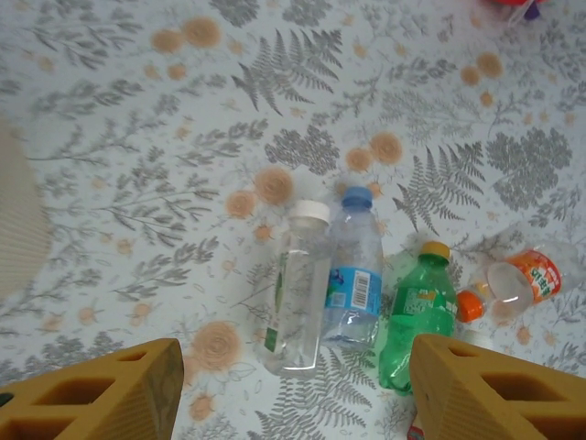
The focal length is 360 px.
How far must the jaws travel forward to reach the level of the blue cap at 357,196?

11.1 inches

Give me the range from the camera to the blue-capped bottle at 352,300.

12.2 inches

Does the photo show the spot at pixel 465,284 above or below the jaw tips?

Above

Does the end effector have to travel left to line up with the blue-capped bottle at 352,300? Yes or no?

No

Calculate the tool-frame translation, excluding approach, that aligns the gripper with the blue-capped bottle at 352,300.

2.0 inches right, 4.8 inches down

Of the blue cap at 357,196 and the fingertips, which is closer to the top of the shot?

The blue cap at 357,196

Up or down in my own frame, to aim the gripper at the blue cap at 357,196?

Down

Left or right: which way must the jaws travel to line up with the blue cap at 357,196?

Right

